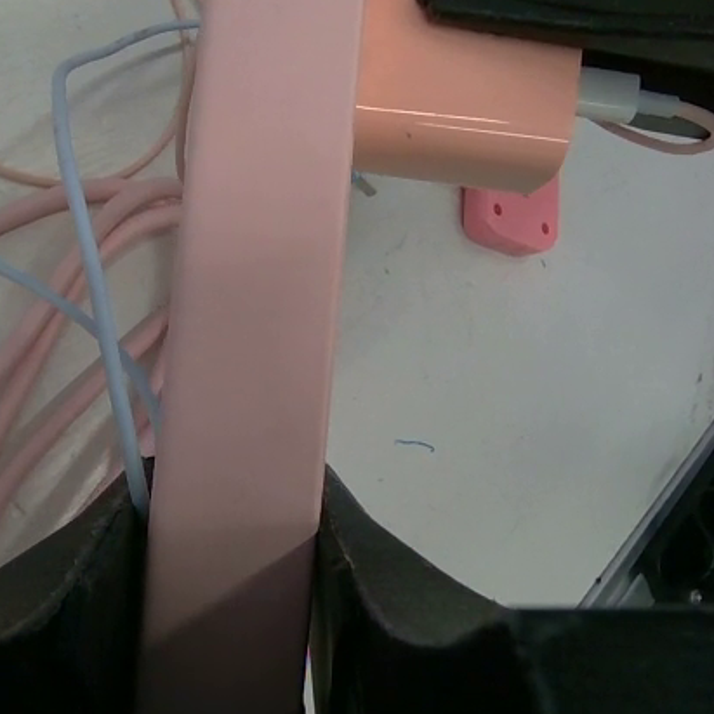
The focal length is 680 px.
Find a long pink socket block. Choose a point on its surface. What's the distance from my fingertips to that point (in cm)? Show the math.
Where the fingertips would meet: at (232, 470), depth ≈ 14.8 cm
Long pink socket block: at (261, 235), depth ≈ 10.6 cm
Ahead = object depth − fingertip depth = 10.6 − 14.8 = -4.2 cm
Right of the fingertips ≈ 0.7 cm
Down from the fingertips ≈ -4.4 cm
Straight-line distance = √(ahead² + right² + down²) = √((-4.2)² + 0.7² + (-4.4)²) = 6.1 cm
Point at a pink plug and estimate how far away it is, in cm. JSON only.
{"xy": [511, 223], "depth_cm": 32.8}
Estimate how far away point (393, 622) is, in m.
0.064
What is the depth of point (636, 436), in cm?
39.7
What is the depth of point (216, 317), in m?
0.105
